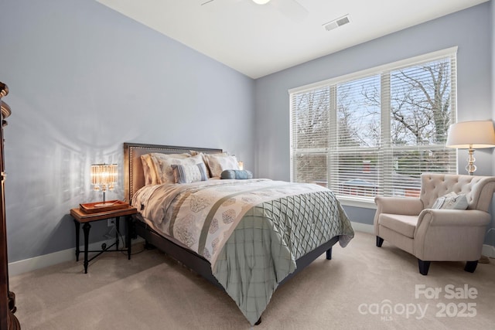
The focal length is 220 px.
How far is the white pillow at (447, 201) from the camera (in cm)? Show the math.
Endpoints: (433, 204), (468, 204)
Real size ≈ 35.2 cm
Size in the image = 468 − 433 = 35 px
Distance = focal length × real size / size in the image = 220 × 35.2 / 35 = 221.3 cm
